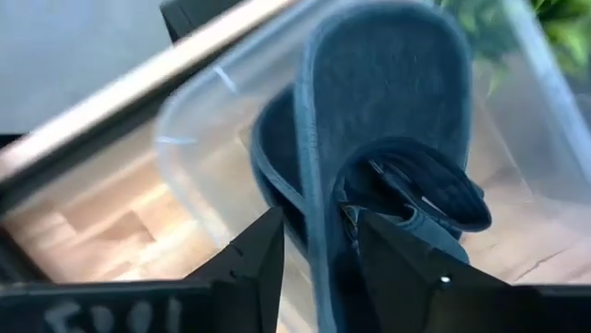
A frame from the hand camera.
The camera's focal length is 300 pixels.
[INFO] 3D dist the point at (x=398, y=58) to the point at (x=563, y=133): 19.8 cm
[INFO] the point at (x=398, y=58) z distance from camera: 15.7 cm
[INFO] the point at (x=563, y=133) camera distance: 25.1 cm
